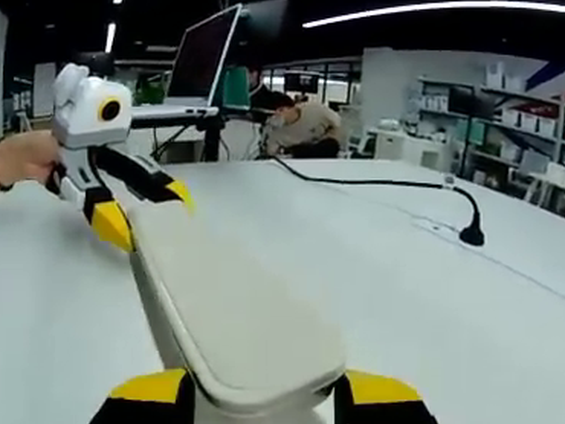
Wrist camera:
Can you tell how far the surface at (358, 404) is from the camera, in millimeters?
81 mm.
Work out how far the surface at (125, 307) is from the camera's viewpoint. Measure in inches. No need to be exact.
8 in.
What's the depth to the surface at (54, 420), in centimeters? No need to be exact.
10 cm.
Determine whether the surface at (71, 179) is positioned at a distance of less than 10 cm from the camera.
No.
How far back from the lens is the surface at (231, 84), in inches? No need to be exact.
72 in.
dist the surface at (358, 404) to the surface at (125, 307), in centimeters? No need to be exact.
17 cm.
